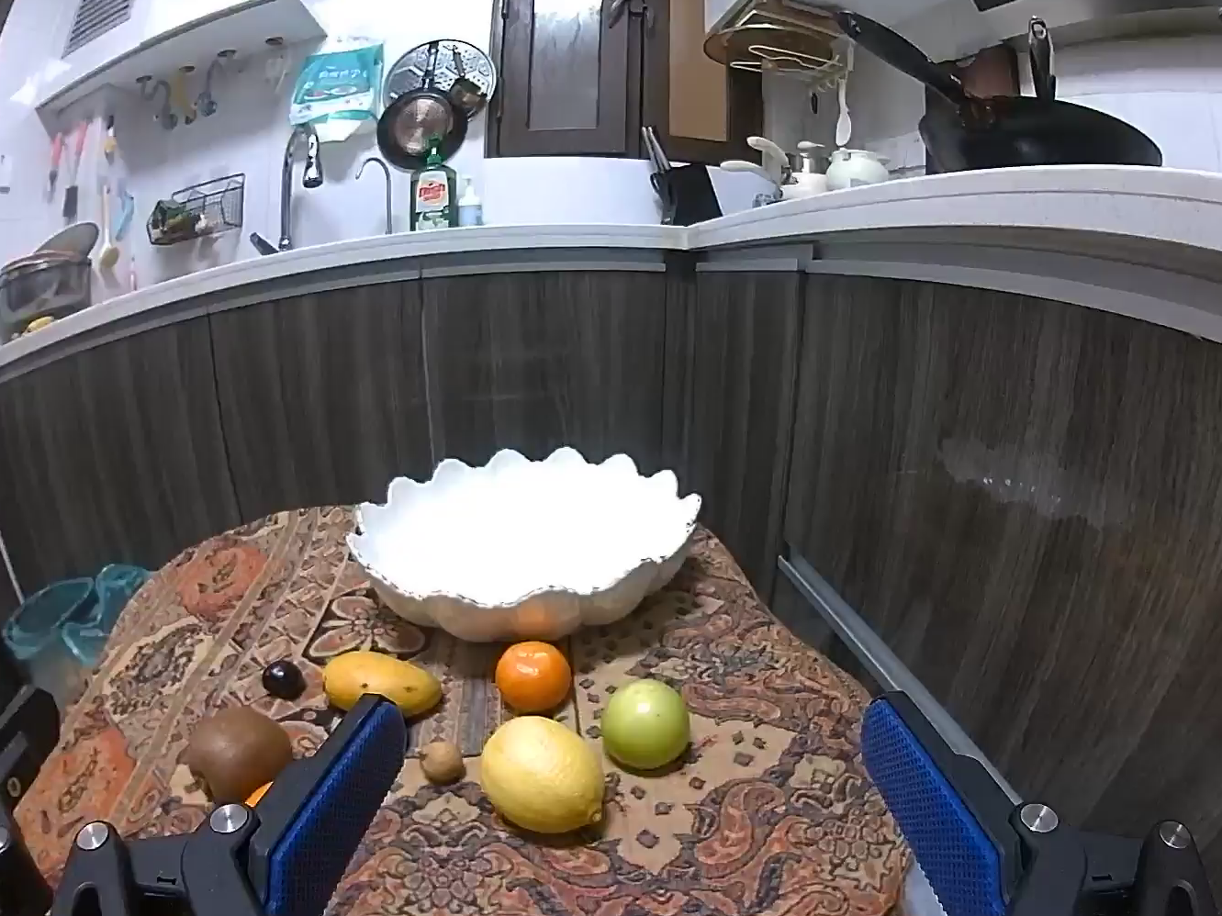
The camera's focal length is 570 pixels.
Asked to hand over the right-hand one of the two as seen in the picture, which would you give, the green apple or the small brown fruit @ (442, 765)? The green apple.
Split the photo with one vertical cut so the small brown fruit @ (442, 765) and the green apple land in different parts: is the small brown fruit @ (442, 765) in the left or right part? Left.
